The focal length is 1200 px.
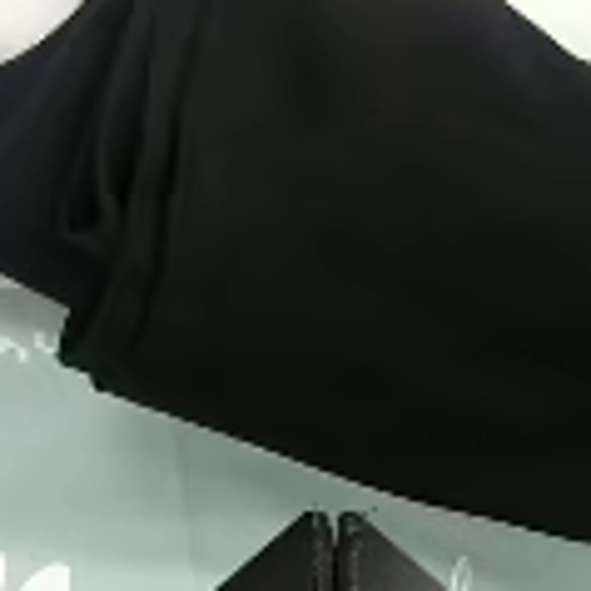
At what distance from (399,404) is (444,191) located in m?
0.076

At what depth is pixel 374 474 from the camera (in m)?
0.404

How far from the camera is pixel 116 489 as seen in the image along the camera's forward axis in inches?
14.48

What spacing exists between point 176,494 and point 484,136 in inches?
6.44

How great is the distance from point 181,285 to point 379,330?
72mm

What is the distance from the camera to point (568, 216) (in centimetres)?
42.8

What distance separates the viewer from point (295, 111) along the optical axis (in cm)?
40.2

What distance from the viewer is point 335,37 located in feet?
1.329

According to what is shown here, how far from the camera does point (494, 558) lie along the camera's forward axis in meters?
0.421

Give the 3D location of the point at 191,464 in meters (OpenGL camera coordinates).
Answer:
(-0.033, -0.054, -0.379)

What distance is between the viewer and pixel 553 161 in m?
0.428

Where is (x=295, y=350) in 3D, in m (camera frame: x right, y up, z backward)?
(0.000, -0.018, -0.392)

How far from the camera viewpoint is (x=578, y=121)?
1.420ft

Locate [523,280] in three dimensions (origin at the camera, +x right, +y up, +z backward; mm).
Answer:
(82, 5, -426)

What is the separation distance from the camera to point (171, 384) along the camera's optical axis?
37.7cm

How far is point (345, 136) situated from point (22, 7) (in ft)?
0.360

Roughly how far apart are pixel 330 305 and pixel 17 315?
0.333 ft

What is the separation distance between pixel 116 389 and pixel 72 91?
0.092m
